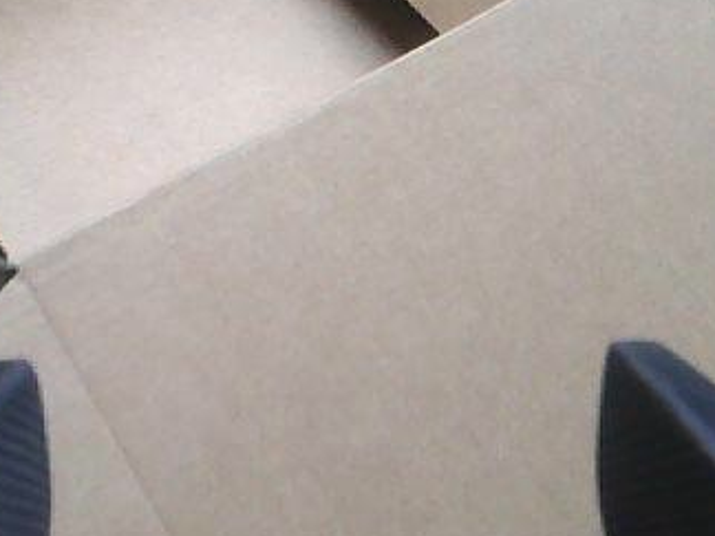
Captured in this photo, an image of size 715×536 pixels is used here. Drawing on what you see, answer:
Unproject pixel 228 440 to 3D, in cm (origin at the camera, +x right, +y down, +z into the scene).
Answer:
(-3.4, 4.4, 29.0)

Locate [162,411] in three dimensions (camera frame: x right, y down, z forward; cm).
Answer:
(-5.0, 3.6, 28.3)

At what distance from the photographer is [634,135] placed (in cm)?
36.9

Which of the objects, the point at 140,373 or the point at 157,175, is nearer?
the point at 140,373

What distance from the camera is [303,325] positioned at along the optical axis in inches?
11.97

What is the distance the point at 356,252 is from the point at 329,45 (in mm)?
167

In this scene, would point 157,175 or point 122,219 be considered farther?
point 157,175

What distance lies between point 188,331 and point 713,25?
229 mm

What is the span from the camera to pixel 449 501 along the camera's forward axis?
31.6 centimetres

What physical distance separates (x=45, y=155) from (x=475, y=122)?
0.535 feet

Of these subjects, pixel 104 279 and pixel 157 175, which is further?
pixel 157 175

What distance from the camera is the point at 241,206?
30.2 centimetres

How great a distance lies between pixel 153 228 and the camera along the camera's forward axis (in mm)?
290

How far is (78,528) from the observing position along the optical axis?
270 mm

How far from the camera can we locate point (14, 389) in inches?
4.25

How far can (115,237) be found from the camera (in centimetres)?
28.5

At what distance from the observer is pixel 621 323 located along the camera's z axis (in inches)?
13.90

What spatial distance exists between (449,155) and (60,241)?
0.122 m

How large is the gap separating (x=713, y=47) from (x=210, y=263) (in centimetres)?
20.9

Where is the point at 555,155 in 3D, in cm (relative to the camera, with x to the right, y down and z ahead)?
(6.4, -3.6, 35.3)
